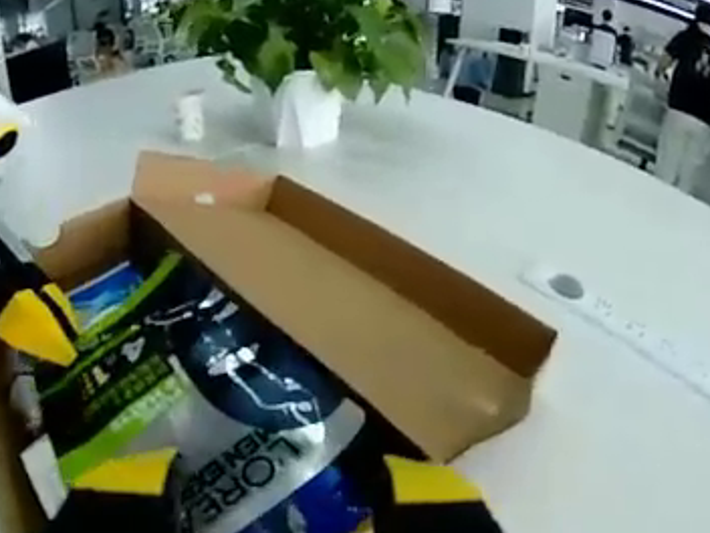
**Question:** Now find how far the surface at column 7, row 324 is from the surface at column 174, row 334. Use mm. Leave out the unit.
**Answer:** 96

**Question:** What's the distance from my viewpoint to the surface at column 234, row 208 (mm)? Leave out the unit.
**Answer:** 381

**Question:** Can you tell me which is farther away, the surface at column 620, row 402 or the surface at column 7, row 324?
**Answer:** surface at column 620, row 402

**Question:** Say how far the surface at column 77, row 89 is from the surface at column 234, row 208. Use mm. Leave out the unit.
**Answer:** 1264

**Question:** Find the depth of the surface at column 77, row 89. Use mm. Leave out the unit.
**Answer:** 1149

**Question:** Camera-to-surface at column 174, row 334 range (mm)? Leave out the unit.
**Answer:** 196

**Question:** I want to know how far the surface at column 620, row 402 is from the surface at column 105, row 89. Use mm. Leave out the unit.
**Answer:** 1443

